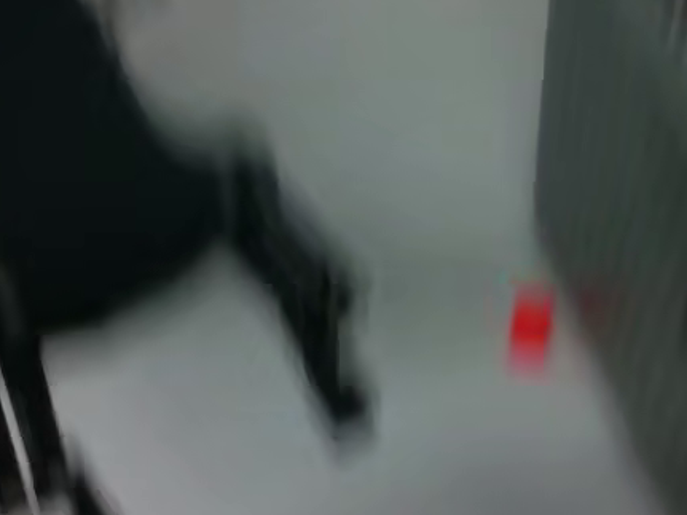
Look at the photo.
camera-to-point at <667, 82> distance	235 mm.
the point at <447, 455> depth estimate	358 mm.
distance between the point at <667, 82> and the point at <447, 455>	174 mm.
the point at <90, 378> compared to the point at <636, 238>, nearer	The point at <636, 238>.
the point at <233, 128> or the point at <563, 115> farther away	The point at <233, 128>.
the point at <233, 128> to the point at <563, 115> dist	179 mm.
camera range to the point at <314, 37>	480 mm.
